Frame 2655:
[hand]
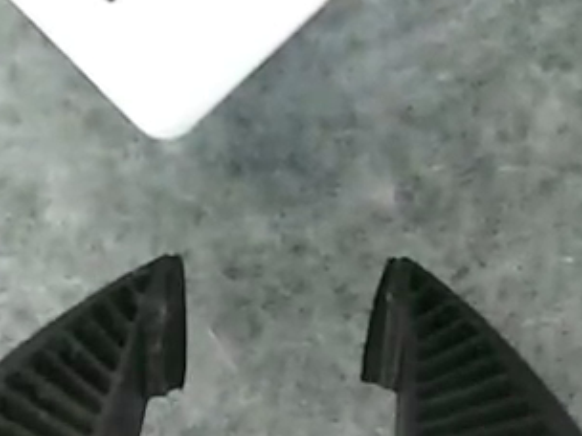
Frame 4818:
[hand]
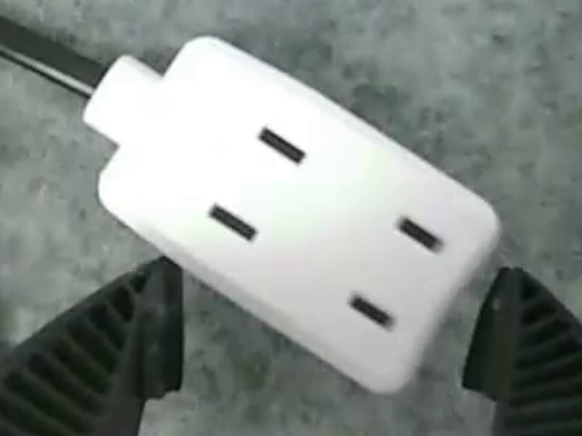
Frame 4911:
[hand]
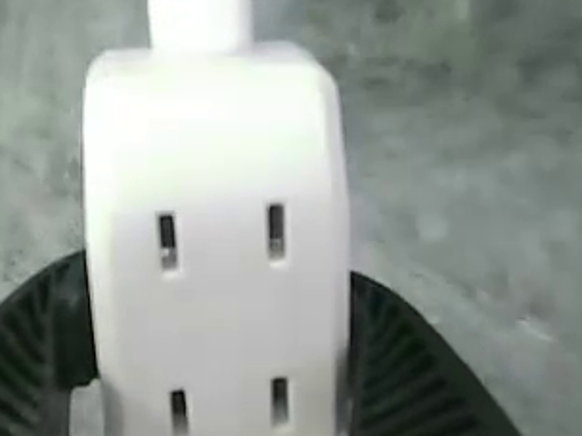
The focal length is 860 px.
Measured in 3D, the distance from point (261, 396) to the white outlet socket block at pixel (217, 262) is 2.0 cm.
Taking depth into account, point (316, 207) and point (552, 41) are 8.3 cm apart.
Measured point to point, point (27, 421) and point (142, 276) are 2.2 cm apart.
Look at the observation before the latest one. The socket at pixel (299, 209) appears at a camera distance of 11.8 cm.
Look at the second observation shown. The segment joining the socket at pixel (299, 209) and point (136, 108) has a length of 2.7 cm.
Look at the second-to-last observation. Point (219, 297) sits 13.9 cm from the camera.
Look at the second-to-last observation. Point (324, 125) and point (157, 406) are 5.4 cm apart.
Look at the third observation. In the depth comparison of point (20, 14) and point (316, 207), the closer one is point (316, 207).
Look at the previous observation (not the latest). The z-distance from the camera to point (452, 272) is 12.1 cm.
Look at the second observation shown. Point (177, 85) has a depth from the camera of 11.8 cm.
